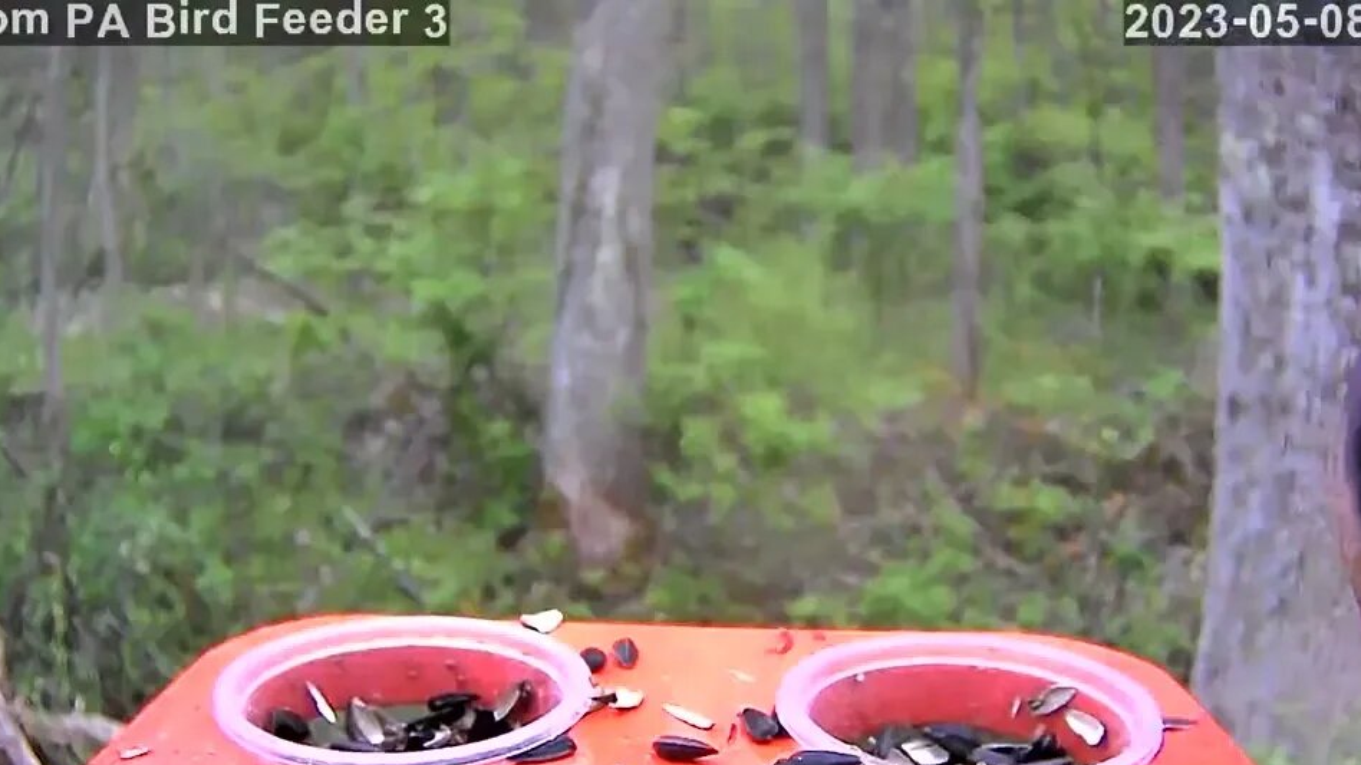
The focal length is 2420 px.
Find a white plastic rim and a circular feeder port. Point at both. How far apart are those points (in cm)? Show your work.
White plastic rim: at (979, 659), depth ≈ 51.2 cm
Circular feeder port: at (971, 704), depth ≈ 50.9 cm
Offset in the image plane ≈ 0.9 cm
Depth offset = 51.2 − 50.9 = 0.3 cm
Distance = √(offset in the image plane² + depth offset²) = √(0.9² + 0.3²) = 0.9 cm
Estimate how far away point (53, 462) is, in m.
0.60
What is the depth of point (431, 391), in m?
0.64
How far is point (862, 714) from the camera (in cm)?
50.4
